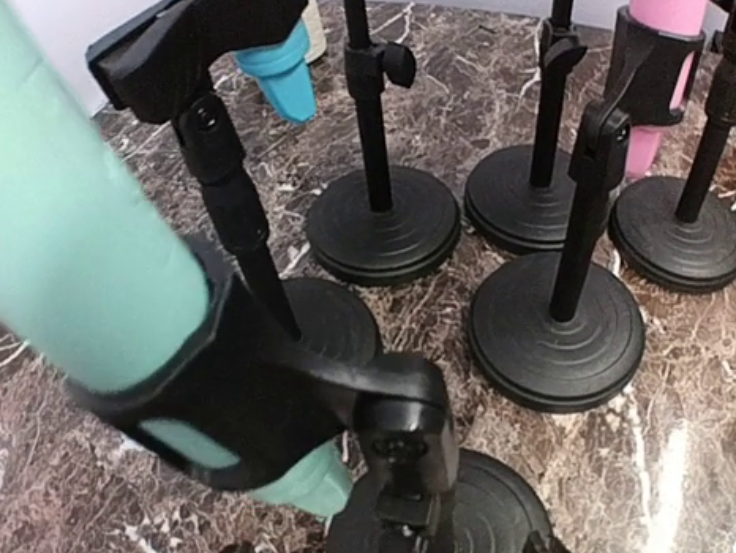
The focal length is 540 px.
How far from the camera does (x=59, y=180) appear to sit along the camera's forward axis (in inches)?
2.65

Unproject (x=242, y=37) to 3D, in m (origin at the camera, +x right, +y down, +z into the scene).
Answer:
(-0.046, -0.087, 0.181)

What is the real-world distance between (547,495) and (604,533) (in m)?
0.038

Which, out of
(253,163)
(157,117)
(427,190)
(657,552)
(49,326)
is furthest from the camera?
(253,163)

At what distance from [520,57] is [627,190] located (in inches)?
9.57

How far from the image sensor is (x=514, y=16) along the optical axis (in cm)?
61.2

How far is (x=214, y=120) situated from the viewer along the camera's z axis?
199 mm

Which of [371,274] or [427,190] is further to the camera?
[427,190]

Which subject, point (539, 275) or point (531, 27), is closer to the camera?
point (539, 275)

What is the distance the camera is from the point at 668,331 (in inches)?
12.27

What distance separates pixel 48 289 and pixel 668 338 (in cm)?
33.9

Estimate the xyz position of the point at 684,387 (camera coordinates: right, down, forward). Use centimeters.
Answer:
(19.1, 6.7, 28.5)

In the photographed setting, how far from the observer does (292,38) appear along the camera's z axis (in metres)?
0.197

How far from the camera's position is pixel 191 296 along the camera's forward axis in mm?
91

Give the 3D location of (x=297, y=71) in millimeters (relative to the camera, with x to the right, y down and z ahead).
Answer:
(-29, -85, 214)

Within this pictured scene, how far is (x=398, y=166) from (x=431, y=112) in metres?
0.106

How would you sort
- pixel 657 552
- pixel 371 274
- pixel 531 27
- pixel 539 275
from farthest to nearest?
1. pixel 531 27
2. pixel 371 274
3. pixel 539 275
4. pixel 657 552

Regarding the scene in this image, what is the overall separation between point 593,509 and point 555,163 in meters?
0.257

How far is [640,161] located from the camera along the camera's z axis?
0.234m

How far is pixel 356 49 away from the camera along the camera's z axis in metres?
0.284

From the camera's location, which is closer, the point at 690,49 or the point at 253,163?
the point at 690,49

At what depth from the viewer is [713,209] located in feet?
1.139

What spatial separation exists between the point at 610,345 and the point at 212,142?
24.0cm
